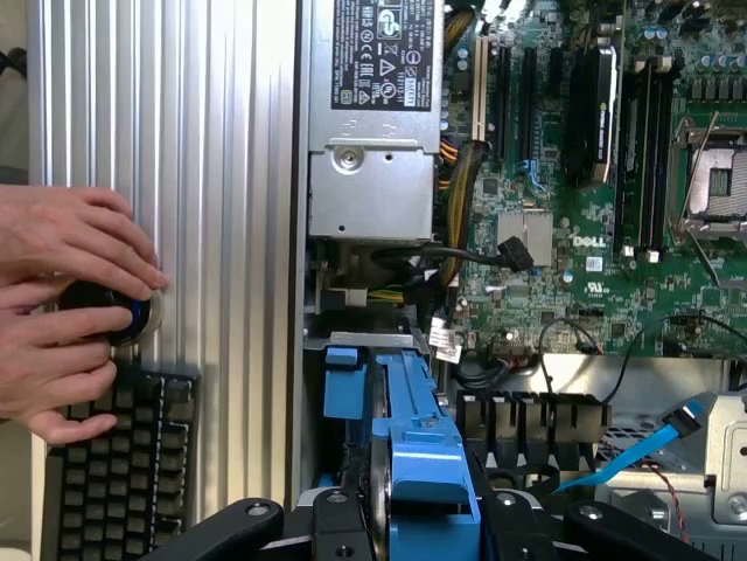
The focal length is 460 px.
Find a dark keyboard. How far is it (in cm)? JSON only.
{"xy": [114, 487], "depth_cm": 38.7}
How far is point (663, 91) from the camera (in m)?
0.36
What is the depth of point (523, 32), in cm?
36.9
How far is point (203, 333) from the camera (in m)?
0.41
